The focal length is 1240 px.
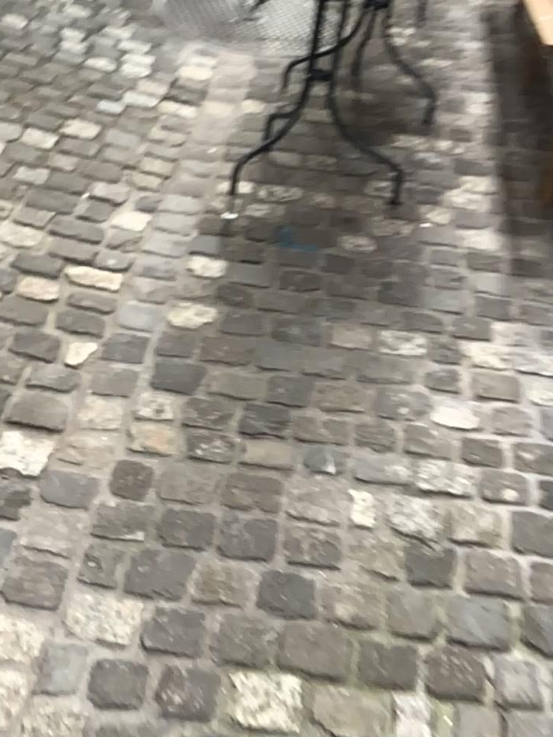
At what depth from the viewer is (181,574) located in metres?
1.98

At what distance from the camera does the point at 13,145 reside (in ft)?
10.1

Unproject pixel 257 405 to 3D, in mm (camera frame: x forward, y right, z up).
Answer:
(2352, -36, -69)

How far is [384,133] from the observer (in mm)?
3464

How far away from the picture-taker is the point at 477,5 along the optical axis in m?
4.50

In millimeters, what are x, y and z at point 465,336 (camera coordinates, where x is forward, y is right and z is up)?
(2613, 398, 68)

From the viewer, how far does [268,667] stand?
183 centimetres

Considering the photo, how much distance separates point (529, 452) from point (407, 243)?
2.57 feet

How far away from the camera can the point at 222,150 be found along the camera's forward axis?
128 inches

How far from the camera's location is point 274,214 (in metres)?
2.99

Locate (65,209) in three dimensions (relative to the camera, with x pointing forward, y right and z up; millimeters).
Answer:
(2854, -487, 369)

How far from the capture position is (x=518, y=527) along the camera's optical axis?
2.13 m

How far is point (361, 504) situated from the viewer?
7.04 feet

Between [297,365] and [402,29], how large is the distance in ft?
7.10
